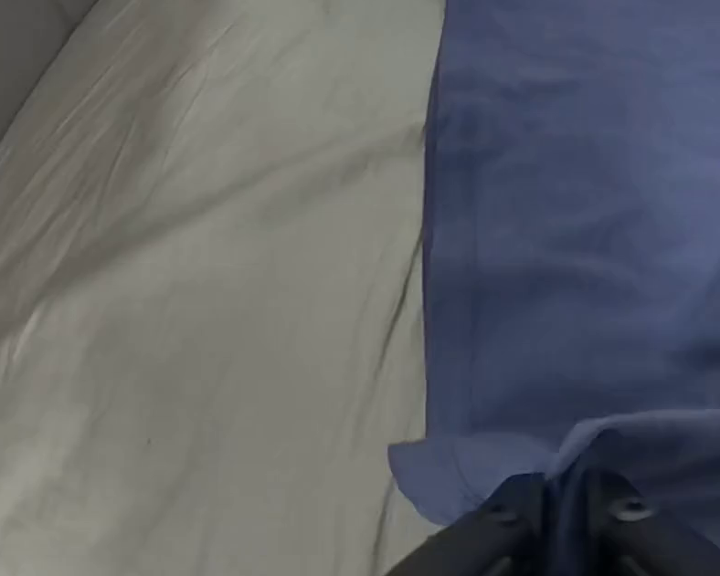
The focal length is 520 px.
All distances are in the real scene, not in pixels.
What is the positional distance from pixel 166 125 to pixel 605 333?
303mm

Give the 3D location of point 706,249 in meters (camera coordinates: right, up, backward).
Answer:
(0.155, 0.017, -0.198)

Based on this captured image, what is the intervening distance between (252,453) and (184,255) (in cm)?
11.4

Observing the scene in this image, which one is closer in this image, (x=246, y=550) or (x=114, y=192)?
(x=246, y=550)

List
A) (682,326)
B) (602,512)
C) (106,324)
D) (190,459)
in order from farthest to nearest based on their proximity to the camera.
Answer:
(106,324) > (190,459) > (682,326) > (602,512)

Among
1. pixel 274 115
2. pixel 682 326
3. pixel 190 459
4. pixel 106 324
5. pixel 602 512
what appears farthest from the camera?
pixel 274 115

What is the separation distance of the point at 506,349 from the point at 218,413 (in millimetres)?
132

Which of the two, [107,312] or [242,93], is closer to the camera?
[107,312]

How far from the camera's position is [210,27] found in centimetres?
38.6

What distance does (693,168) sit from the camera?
218 mm

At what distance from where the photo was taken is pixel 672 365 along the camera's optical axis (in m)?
0.181

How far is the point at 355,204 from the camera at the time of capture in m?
0.262

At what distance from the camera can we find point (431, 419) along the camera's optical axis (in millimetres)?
204

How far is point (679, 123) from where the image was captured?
232mm

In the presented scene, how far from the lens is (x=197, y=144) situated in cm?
31.9

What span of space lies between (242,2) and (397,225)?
0.277 metres

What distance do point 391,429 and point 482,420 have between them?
37 millimetres

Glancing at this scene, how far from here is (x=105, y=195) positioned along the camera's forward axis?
325mm

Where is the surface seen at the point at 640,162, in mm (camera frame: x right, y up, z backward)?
(138, 64, -228)

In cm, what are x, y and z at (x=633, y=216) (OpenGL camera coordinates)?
(12.5, 3.4, -21.6)

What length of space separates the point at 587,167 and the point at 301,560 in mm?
222

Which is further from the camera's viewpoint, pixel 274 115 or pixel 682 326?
pixel 274 115

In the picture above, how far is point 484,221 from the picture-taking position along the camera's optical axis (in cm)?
23.6
